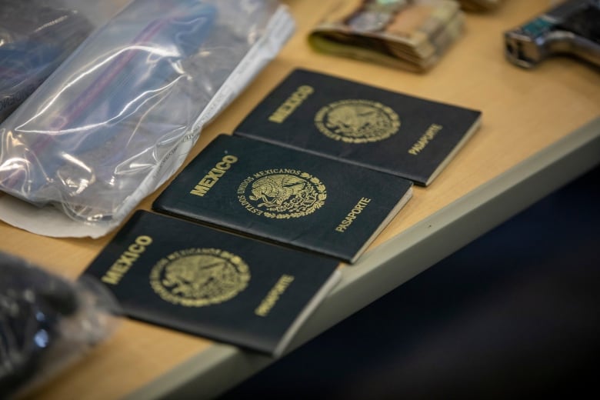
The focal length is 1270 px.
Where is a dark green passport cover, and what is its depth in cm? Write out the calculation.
Position in the image: (213, 280)
Opposite edges: (95, 259), (319, 301)
Apparent size = √((319 − 95)² + (301 − 259)²) = 228 px
Actual size ≈ 11.2 cm
Depth = focal length × actual size / apparent size = 1270 × 11.2 / 228 = 62.4 cm
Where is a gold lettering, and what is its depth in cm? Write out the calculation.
Position in the image: (126, 260)
Opposite edges: (106, 282), (148, 236)
Apparent size = √((148 − 106)² + (282 − 236)²) = 62 px
Actual size ≈ 3.2 cm
Depth = focal length × actual size / apparent size = 1270 × 3.2 / 62 = 65.5 cm
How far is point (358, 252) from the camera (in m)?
0.640
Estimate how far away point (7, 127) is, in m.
0.679
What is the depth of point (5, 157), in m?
0.671
